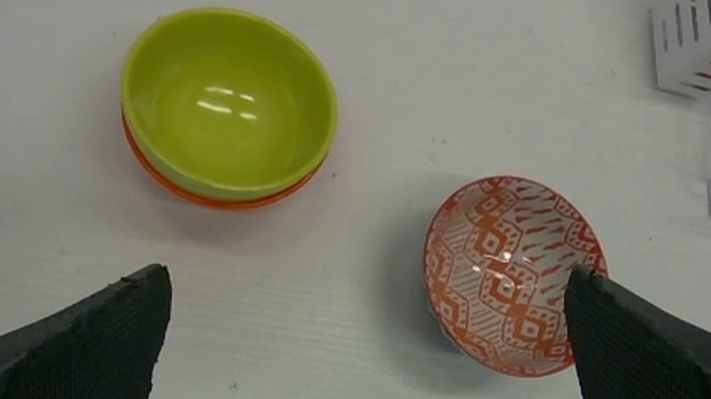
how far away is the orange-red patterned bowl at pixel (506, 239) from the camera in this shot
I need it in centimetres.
41.9 centimeters

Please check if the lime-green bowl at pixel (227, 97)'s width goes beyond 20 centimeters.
no

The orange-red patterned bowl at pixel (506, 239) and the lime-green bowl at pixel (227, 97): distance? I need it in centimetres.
19.3 centimeters

